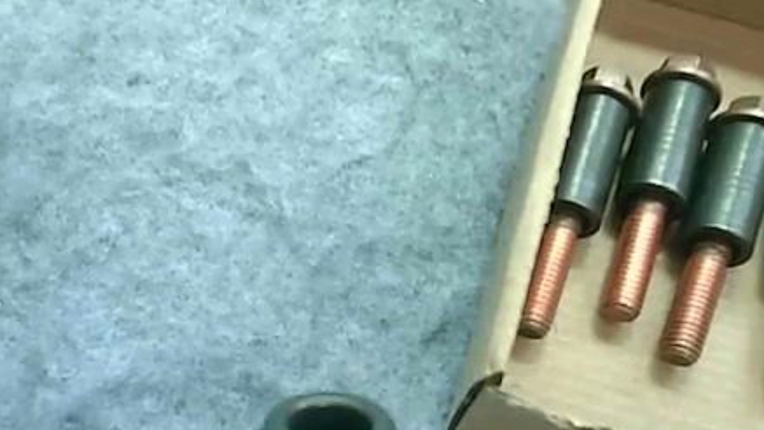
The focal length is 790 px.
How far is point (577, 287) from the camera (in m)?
0.20
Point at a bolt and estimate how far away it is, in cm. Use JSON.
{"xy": [605, 114], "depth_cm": 19.9}
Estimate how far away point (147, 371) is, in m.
0.19
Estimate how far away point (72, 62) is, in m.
0.22
